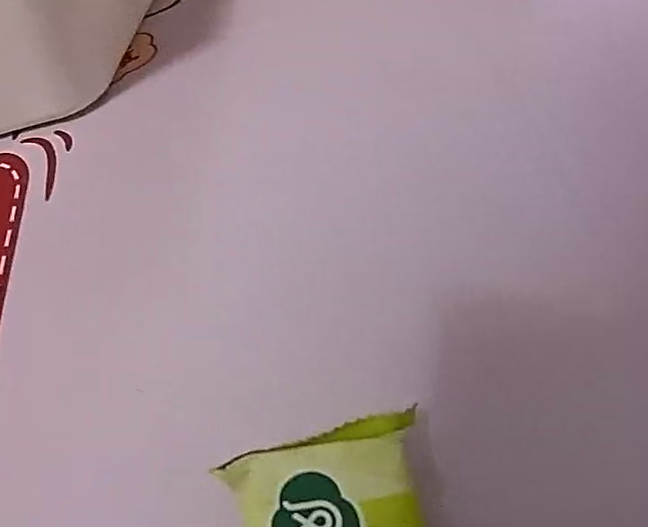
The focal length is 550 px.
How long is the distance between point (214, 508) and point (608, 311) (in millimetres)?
129

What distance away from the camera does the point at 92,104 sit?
234mm

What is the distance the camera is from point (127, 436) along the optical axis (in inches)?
5.34

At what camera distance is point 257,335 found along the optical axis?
0.15 m

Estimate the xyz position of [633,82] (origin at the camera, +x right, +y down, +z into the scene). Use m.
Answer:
(0.153, -0.104, 0.242)

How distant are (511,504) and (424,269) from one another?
2.92 inches

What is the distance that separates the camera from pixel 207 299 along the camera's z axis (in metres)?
0.16

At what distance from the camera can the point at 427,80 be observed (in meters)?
0.23

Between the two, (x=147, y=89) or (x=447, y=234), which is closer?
(x=447, y=234)

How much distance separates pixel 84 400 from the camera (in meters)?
0.14

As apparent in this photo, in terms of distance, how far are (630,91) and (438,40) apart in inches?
3.83

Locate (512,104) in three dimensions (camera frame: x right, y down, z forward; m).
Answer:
(0.078, -0.072, 0.221)

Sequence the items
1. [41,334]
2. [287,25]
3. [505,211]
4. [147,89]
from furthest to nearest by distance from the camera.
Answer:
[287,25], [147,89], [505,211], [41,334]

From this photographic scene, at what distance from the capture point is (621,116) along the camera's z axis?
221mm

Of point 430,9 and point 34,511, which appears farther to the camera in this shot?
point 430,9

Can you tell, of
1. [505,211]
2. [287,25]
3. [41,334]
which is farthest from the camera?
[287,25]

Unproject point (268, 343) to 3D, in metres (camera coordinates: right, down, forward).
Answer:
(-0.015, 0.022, 0.151)

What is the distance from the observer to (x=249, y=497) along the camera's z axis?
0.11 meters

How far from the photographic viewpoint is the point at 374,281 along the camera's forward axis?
6.42 inches

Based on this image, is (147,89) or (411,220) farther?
(147,89)

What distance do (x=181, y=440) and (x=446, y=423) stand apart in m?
0.07

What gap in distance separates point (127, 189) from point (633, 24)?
0.31m

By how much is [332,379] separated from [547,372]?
0.06m
